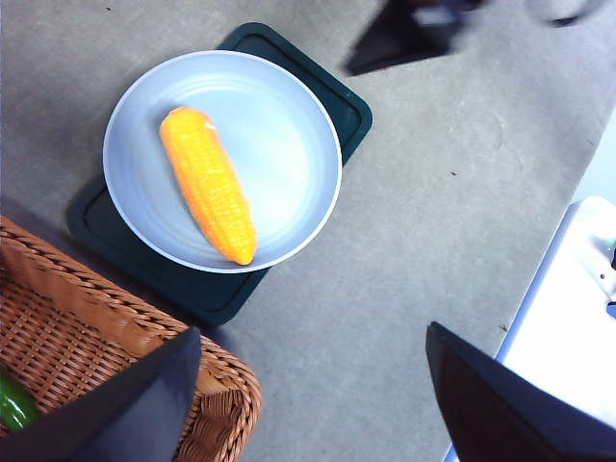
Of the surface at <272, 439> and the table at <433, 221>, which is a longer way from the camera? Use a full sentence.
Out of the surface at <272, 439> and the table at <433, 221>, the one further from the camera is the table at <433, 221>.
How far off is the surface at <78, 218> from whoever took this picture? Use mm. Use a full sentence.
From where the picture was taken, the surface at <78, 218> is about 370 millimetres away.
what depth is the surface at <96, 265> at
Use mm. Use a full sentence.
The z-distance from the camera to the surface at <96, 265> is 369 millimetres.
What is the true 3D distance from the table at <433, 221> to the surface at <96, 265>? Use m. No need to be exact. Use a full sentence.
The direct distance between the table at <433, 221> and the surface at <96, 265> works out to 0.32 metres.
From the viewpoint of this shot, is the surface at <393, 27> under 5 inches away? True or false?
false
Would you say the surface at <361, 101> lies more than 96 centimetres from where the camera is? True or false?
false
